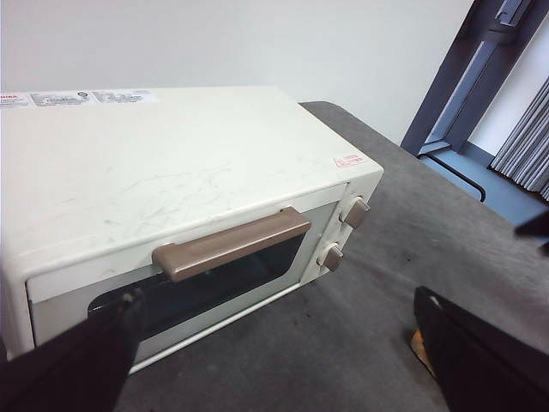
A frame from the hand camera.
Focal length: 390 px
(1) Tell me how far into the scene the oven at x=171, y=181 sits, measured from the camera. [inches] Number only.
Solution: 12.3
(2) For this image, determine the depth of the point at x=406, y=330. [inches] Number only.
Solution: 21.5
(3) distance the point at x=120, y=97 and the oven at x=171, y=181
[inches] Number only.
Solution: 5.7
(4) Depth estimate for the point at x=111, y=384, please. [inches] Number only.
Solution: 3.9
